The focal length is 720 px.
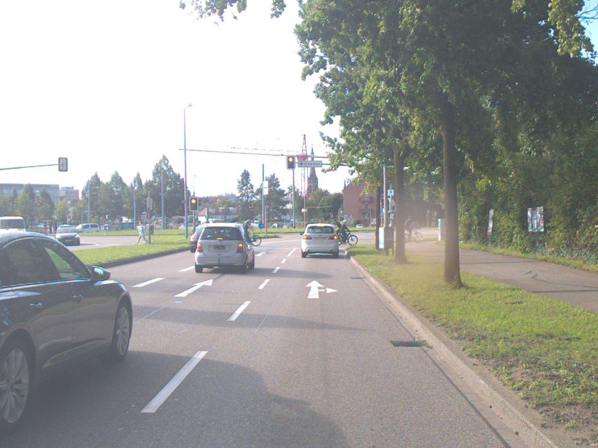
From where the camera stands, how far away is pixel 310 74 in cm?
2639

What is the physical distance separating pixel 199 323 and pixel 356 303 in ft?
14.3

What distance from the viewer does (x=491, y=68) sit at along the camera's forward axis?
13.8 meters

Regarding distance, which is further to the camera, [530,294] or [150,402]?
[530,294]

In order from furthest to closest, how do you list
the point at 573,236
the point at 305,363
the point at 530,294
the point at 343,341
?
the point at 573,236, the point at 530,294, the point at 343,341, the point at 305,363

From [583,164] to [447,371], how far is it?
18.5m

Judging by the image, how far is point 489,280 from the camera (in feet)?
60.4

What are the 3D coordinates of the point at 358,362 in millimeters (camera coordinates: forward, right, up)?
(8427, 697, -1544)

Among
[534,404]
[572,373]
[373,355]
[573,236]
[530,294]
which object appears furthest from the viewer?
[573,236]

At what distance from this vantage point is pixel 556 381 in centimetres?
618

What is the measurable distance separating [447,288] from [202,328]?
658 centimetres

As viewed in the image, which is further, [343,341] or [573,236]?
[573,236]

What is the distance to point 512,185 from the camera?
28.5 m

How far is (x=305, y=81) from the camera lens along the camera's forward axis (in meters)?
27.0

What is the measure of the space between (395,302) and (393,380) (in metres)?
7.34

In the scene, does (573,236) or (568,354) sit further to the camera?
(573,236)

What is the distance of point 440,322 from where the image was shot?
10.4 metres

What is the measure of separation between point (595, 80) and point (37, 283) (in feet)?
37.8

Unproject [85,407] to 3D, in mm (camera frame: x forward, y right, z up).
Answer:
(6380, -1844, -1518)

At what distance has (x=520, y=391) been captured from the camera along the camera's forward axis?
6.18 m

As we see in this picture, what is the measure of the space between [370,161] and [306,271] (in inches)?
399

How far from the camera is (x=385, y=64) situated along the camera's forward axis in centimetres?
1485

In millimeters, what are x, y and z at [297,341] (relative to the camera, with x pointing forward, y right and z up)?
(9918, -20, -1530)
